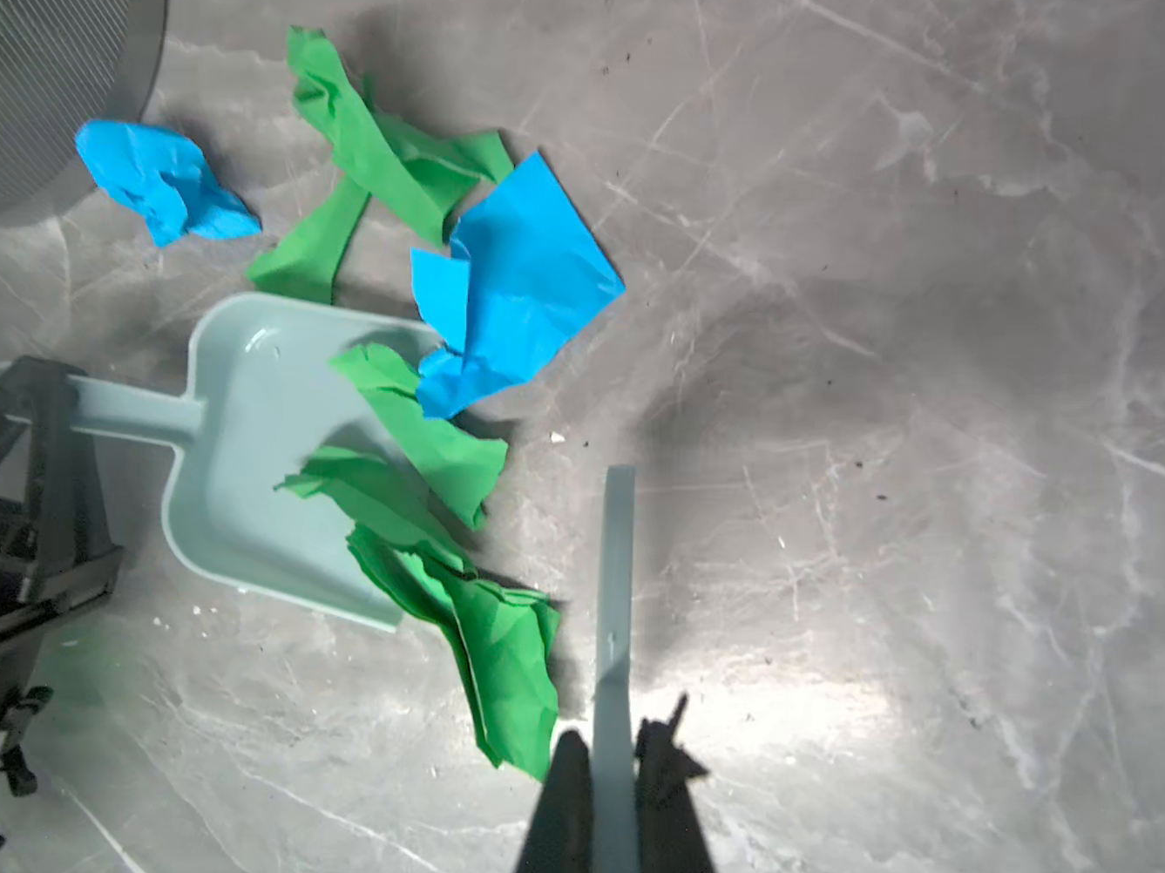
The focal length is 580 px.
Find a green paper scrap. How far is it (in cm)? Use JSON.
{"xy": [371, 490], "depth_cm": 25.4}
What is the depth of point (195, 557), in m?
0.26
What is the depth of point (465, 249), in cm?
25.3
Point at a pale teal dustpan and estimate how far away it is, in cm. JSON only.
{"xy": [267, 403], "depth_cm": 27.9}
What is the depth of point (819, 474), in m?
0.23
